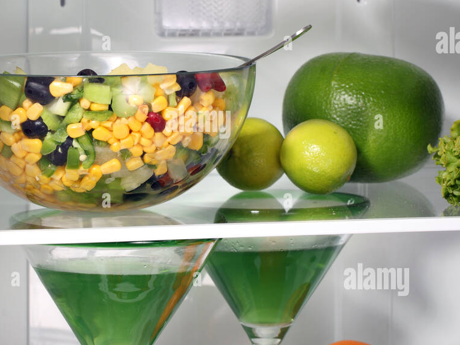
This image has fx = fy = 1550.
How far away does the glass salad bowl at (x=98, y=122) sit from the point where this was shot?
Answer:
roughly 42.8 inches
Give me the depth of the metal serving spoon at (x=276, y=46).
Answer:
roughly 48.0 inches
What's the camera depth reading for point (x=336, y=288)?
Answer:
roughly 55.1 inches
Is point (x=40, y=25) further away from the camera than point (x=94, y=266)? Reply YES or NO.
Answer:
YES
How far into the scene is the martini glass at (x=116, y=331), counting from the camera?
Answer:
roughly 46.1 inches
If I'm looking through this camera, how far away is point (x=204, y=87)?
Answer:
roughly 43.7 inches
How far is the glass salad bowl at (x=98, y=122) to the martini glass at (x=116, y=331)?
Answer:
roughly 7.0 inches
